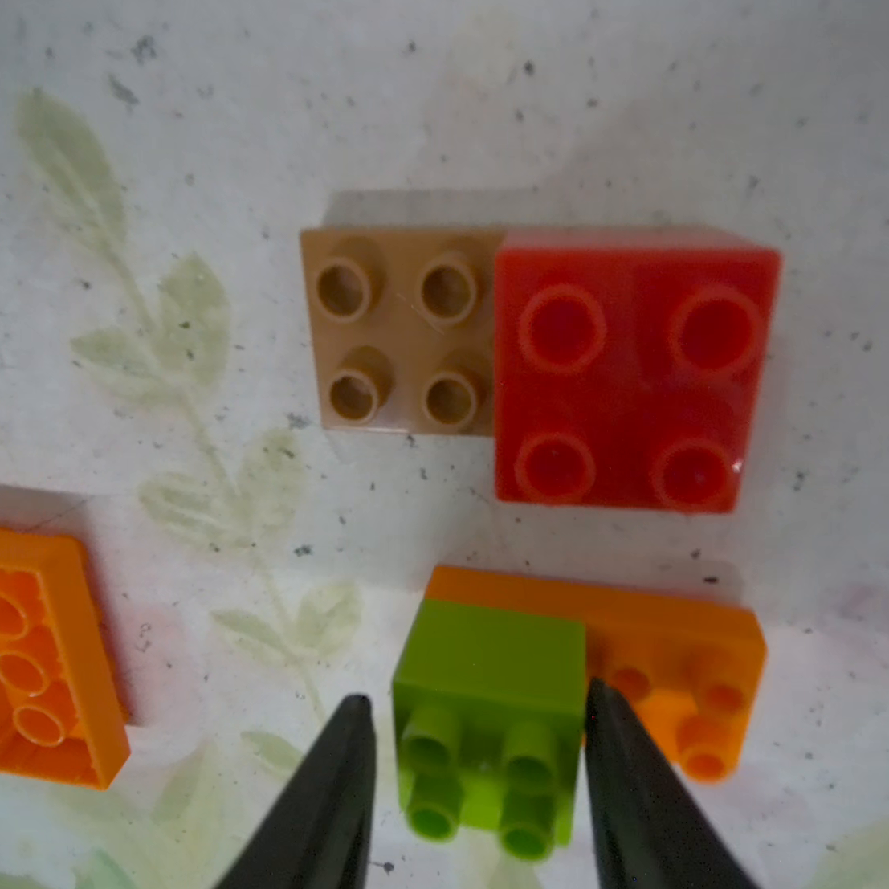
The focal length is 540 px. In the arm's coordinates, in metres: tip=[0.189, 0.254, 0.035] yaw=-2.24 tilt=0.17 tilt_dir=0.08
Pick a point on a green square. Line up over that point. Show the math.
Green square: at (486, 678)
Where the gripper would land: (478, 723)
Error right in the picture: about 0.001 m
Error up in the picture: about 0.010 m
Picture right, in the arm's axes = (cos(yaw), sin(yaw)) = (cos(-2.24), sin(-2.24)) = (-0.620, -0.784)
Picture up, in the arm's axes = (-sin(yaw), cos(yaw)) = (0.784, -0.620)
Move = error right * picture right + error up * picture up = 0.001 * (-0.620, -0.784) + 0.010 * (0.784, -0.620) = (0.007, -0.007) m
Goal = tip + move = (0.189, 0.254) + (0.007, -0.007) = (0.196, 0.247) m
Distance to move = sqrt(0.007^2 + (-0.007)^2) = 0.010 m
Lined up before the move (within 0.02 m)? 0.010 < 0.02, so yes
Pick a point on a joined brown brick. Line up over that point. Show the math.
Joined brown brick: at (394, 328)
Where the gripper would land: (478, 723)
Error right in the picture: about -0.015 m
Error up in the picture: about 0.063 m
Picture right, in the arm's axes = (cos(yaw), sin(yaw)) = (cos(-2.24), sin(-2.24)) = (-0.620, -0.784)
Picture up, in the arm's axes = (-sin(yaw), cos(yaw)) = (0.784, -0.620)
Move = error right * picture right + error up * picture up = -0.015 * (-0.620, -0.784) + 0.063 * (0.784, -0.620) = (0.059, -0.027) m
Goal = tip + move = (0.189, 0.254) + (0.059, -0.027) = (0.248, 0.227) m
Distance to move = sqrt(0.059^2 + (-0.027)^2) = 0.065 m
Lined up before the move (within 0.02 m)? 0.065 >= 0.02, so no
